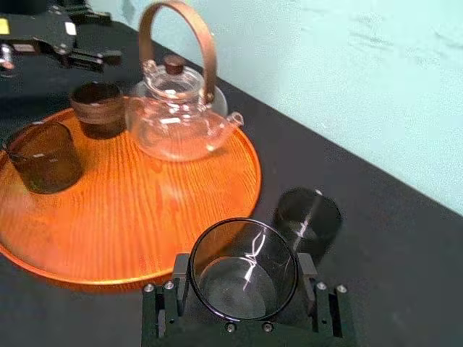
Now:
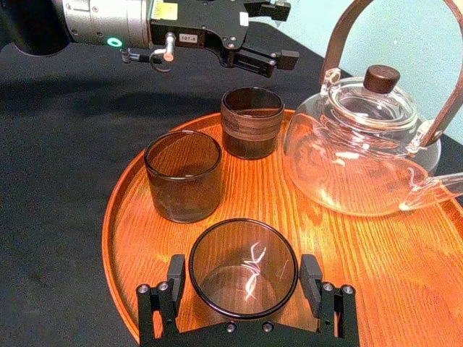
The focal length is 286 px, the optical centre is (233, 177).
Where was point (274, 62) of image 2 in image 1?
[101, 61]
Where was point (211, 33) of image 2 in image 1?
[43, 42]
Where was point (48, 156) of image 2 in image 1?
out of view
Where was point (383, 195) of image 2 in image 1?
[195, 143]
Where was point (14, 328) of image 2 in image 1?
out of view
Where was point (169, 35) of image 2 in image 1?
[4, 46]
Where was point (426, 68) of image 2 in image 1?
[235, 51]
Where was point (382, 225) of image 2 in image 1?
[204, 164]
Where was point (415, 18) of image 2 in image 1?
[219, 15]
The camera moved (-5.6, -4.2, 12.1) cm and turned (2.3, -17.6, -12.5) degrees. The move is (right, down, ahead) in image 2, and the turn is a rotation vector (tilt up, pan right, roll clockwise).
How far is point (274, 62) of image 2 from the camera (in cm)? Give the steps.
Match in image 1: (101, 61)
Lens distortion: small
With the camera's turn undone = (101, 61) rotated by (-2.3, 17.6, 12.5) degrees = (221, 68)
Parallax in x = 221 − 274 = -53 px
Pixels from centre = 221 − 233 = -12 px
Depth = (focal length × move right − pixels from centre × move ahead) ÷ parallax = (286 × (-5.6) − (-12) × 12.1) ÷ (-53) = (-1601.6 − (-145.2)) ÷ (-53) = -1456.4 ÷ (-53) = 27.5 cm
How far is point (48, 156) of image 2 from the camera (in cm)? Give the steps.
Match in image 1: out of view, so can't triangulate
Depth by eye ≈ 32.8 cm
